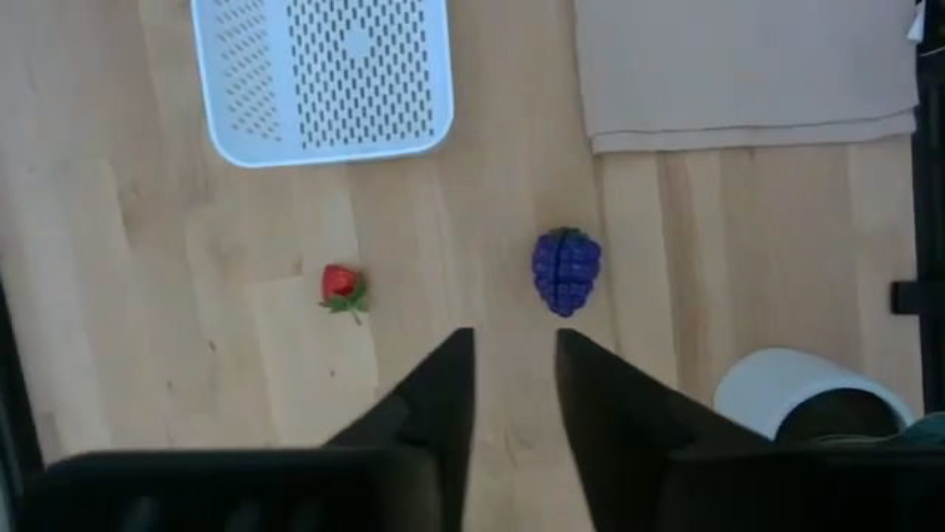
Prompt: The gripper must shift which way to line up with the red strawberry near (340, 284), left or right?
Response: Left

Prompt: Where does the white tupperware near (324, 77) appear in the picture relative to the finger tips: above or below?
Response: Above

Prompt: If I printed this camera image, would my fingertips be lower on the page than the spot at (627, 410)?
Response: No

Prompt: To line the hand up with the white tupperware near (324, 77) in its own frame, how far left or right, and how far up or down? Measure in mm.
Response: Left: 126 millimeters, then up: 70 millimeters

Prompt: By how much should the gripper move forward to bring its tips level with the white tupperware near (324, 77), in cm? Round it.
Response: 29 centimeters

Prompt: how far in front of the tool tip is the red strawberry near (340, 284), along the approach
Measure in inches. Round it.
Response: 9 inches

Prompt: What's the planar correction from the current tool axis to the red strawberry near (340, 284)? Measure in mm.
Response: Left: 112 millimeters, then down: 75 millimeters

